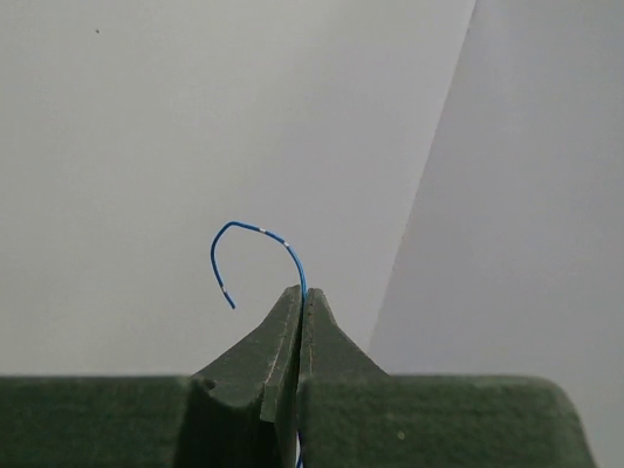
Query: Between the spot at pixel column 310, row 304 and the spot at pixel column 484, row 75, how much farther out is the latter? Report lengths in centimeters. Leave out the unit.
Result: 53.4
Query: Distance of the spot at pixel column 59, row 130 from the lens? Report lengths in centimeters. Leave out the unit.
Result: 41.0
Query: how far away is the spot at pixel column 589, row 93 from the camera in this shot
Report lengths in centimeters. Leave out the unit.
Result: 56.5
